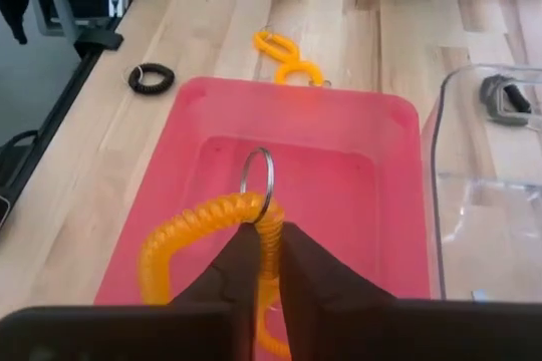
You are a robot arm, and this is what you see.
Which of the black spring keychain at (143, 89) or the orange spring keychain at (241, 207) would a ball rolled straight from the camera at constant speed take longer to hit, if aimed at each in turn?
the black spring keychain
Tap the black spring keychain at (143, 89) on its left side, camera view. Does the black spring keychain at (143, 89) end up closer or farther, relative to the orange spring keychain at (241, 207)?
closer
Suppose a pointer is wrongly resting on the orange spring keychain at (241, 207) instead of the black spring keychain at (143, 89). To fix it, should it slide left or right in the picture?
left
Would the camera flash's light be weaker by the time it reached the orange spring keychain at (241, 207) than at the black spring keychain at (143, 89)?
no
